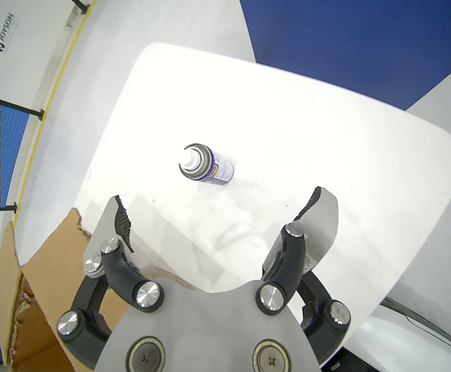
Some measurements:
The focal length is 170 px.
Q1. Edge to edge, how wide is the white nozzle in centimeters? Roughly is fine. Leave out the unit.
A1. 2

Q2. the depth at the box in centimeters? Roughly is fine. Leave out the unit.
A2. 21

Q3. Which is closest to the camera between the thin metal rod at [39, 114] and the white nozzle?
A3. white nozzle

